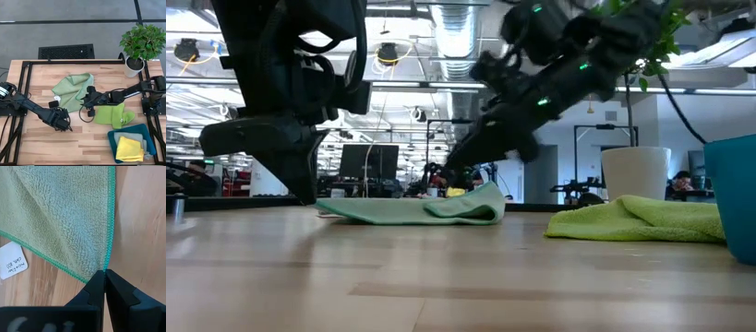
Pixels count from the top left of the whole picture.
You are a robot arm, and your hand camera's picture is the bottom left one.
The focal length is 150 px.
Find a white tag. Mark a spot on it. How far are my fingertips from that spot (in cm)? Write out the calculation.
Where the fingertips would meet: pixel (103, 276), depth: about 11.0 cm
White tag: pixel (9, 260), depth: about 17.6 cm
Forward = object depth - fingertip depth = 17.6 - 11.0 = 6.6 cm
Right of the fingertips: about -10.5 cm
Down from the fingertips: about -0.8 cm
Distance = sqrt(forward^2 + right^2 + down^2) = sqrt(6.6^2 + (-10.5)^2 + (-0.8)^2) = 12.4 cm
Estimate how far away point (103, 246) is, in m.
0.125
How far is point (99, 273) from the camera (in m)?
0.099
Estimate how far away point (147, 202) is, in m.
0.115
